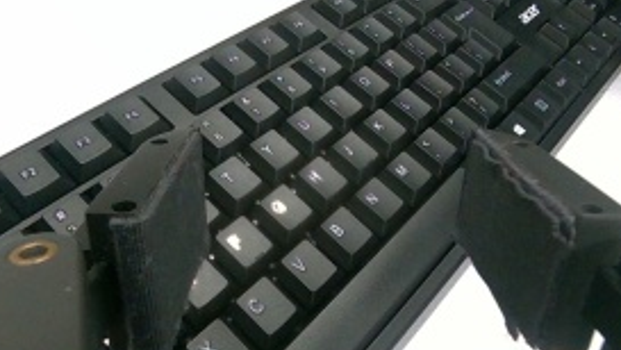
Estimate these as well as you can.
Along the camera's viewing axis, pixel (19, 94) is 190 mm out.
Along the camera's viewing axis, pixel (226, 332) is 133 mm out.
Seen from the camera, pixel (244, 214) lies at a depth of 161 mm.
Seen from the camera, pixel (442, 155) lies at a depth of 191 mm.
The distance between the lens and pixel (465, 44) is 238 mm.
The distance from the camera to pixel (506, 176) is 95 mm.
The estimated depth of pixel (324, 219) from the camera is 168 mm.
